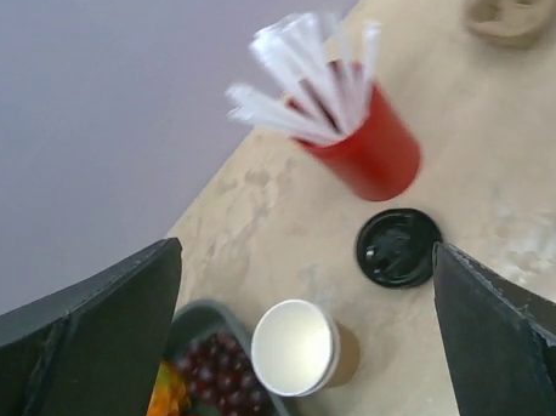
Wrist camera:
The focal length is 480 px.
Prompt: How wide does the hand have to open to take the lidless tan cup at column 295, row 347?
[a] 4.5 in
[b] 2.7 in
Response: a

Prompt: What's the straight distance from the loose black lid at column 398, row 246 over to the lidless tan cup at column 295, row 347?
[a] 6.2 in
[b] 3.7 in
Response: a

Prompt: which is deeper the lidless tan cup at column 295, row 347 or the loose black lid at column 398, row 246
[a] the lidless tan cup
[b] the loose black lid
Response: b

